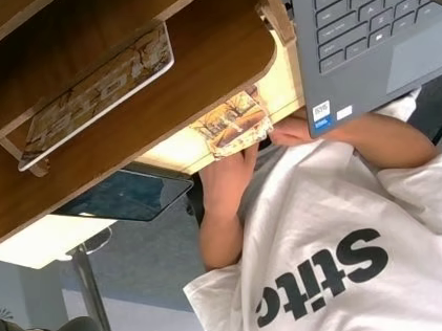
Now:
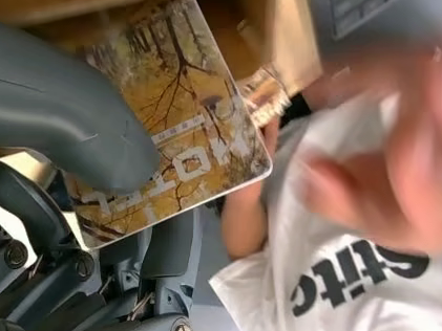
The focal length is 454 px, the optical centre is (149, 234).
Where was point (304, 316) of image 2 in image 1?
[268, 327]
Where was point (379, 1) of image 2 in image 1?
[362, 47]
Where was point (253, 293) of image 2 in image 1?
[223, 303]
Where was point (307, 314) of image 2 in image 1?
[270, 325]
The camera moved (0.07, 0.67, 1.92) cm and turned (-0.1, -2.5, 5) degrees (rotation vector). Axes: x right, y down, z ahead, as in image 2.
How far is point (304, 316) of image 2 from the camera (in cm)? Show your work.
Match in image 1: (268, 327)
Lens distortion: small
With the camera's turn undone = (268, 327) rotated by (0.1, 2.5, -5) degrees = (297, 316)
Parallax in x = 297 - 304 = -7 px, too small to triangulate
Depth: about 75.6 cm
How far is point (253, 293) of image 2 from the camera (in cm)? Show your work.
Match in image 1: (223, 303)
Lens distortion: small
With the camera's turn undone = (223, 303) rotated by (0.1, 2.5, -5) degrees = (249, 295)
Parallax in x = 249 - 253 = -4 px, too small to triangulate
Depth: about 83.7 cm
